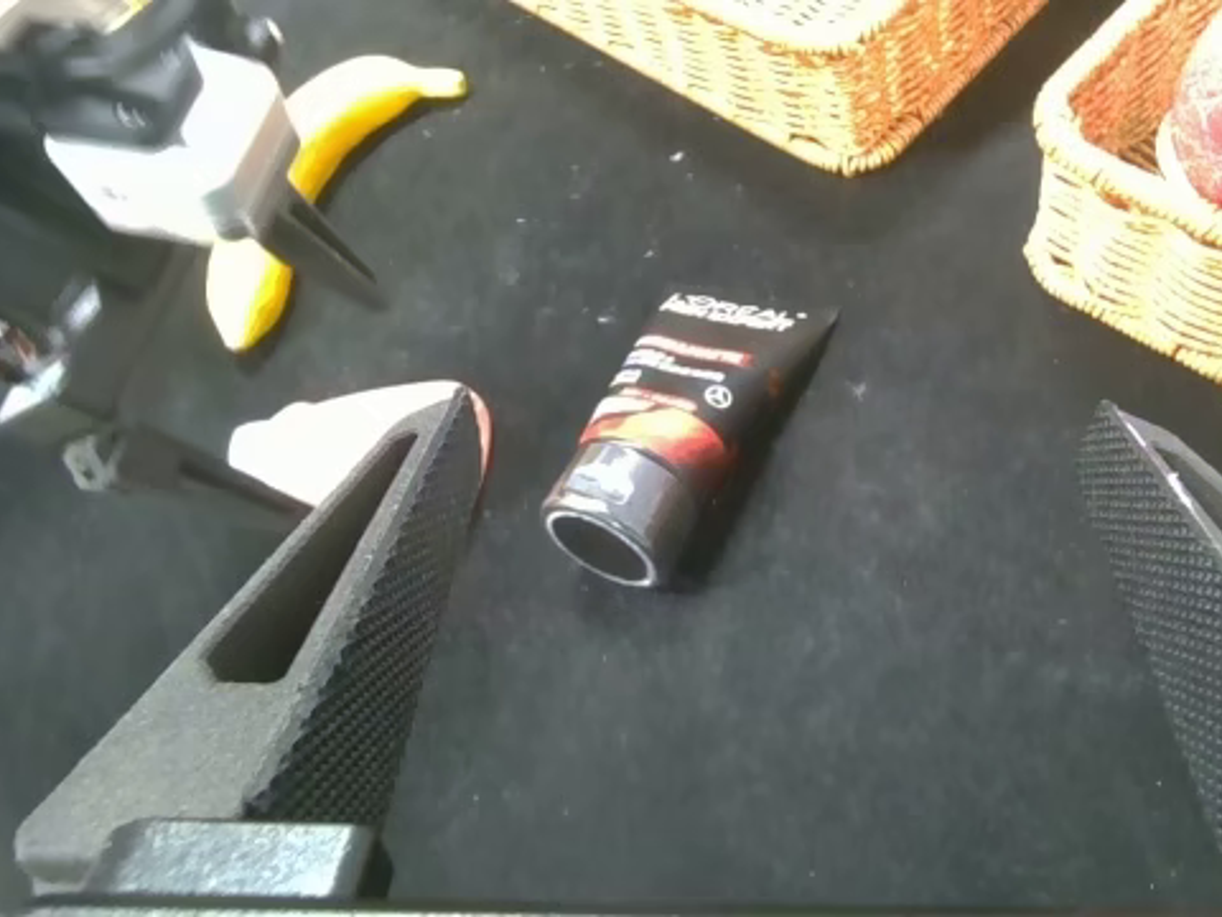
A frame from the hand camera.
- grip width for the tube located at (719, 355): 0.05 meters
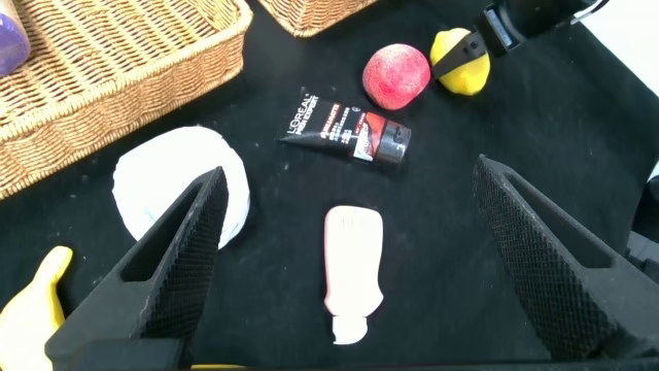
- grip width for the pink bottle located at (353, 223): 0.05 meters
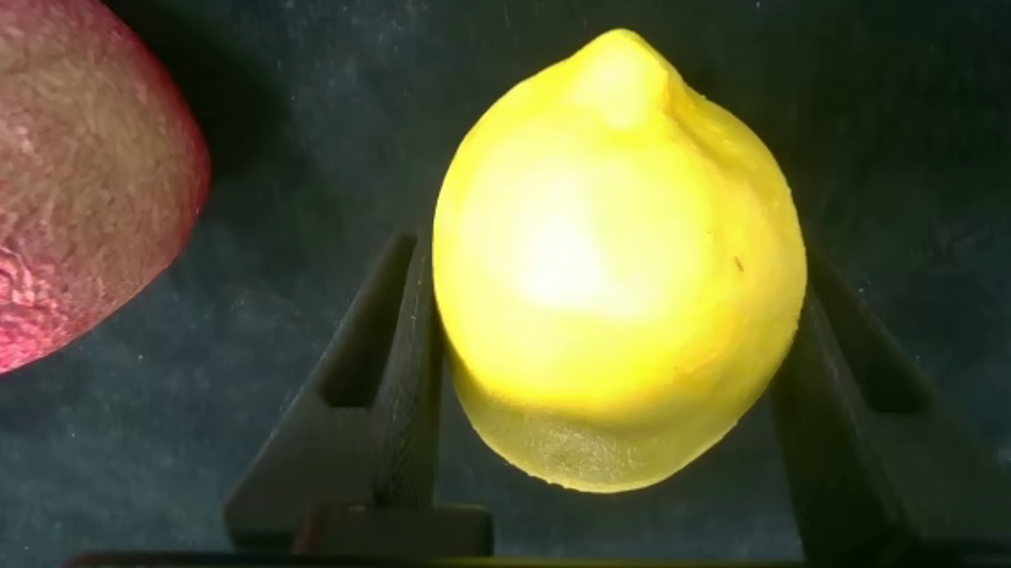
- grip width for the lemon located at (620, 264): 0.06 meters
